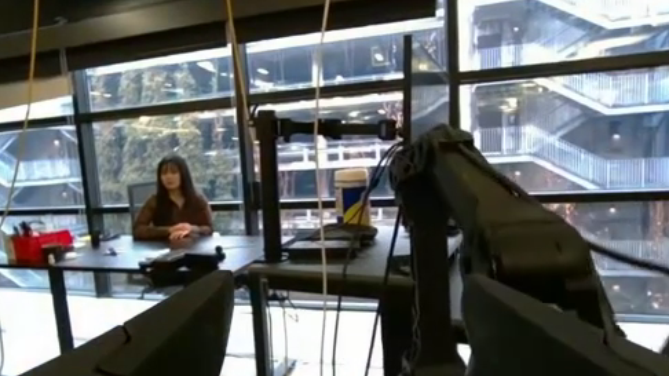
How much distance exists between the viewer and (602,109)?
9.796 ft

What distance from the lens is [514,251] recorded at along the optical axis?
291mm

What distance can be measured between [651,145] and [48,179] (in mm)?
4665

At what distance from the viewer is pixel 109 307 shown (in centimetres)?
359.9

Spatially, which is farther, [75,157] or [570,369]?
[75,157]

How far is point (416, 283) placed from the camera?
540mm

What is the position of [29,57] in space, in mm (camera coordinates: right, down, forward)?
(-2564, -1101, 3610)

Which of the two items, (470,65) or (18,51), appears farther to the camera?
(18,51)

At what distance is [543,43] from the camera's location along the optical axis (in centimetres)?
300.3

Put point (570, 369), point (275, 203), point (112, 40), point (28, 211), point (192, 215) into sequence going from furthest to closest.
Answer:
point (28, 211) → point (112, 40) → point (192, 215) → point (275, 203) → point (570, 369)

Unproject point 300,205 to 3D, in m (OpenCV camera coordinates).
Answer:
(-0.246, 0.129, 3.158)

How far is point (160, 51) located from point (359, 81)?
5.032ft

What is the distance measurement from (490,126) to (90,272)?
2632 millimetres

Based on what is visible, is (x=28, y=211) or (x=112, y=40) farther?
(x=28, y=211)

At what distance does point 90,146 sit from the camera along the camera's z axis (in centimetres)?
373.6

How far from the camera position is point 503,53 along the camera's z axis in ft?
10.040

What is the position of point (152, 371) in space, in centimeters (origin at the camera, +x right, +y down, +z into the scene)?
(-2.7, 2.7, 6.2)

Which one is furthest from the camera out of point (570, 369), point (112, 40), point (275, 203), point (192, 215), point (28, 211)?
point (28, 211)

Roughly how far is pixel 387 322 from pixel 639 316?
2.911 m

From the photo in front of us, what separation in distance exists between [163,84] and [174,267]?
207.1cm

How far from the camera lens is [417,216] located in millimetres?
532

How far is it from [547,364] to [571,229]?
0.855 feet

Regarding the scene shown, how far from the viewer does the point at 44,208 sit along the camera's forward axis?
3.879m
